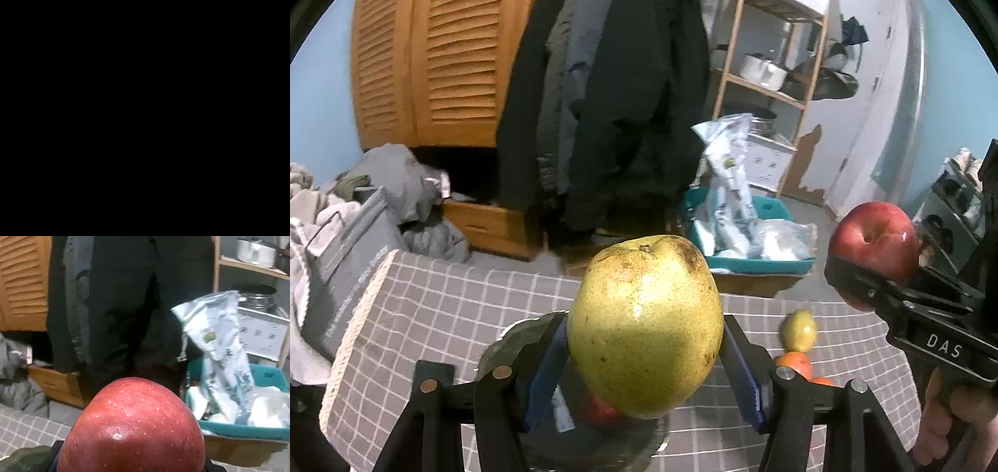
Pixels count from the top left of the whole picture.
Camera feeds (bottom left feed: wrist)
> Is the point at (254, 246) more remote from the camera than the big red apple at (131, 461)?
yes
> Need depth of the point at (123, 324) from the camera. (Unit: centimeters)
55 cm
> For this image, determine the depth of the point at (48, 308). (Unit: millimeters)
636 mm
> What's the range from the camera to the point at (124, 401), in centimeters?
8 cm
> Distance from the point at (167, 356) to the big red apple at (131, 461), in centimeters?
56 cm
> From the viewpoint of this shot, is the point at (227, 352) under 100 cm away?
yes
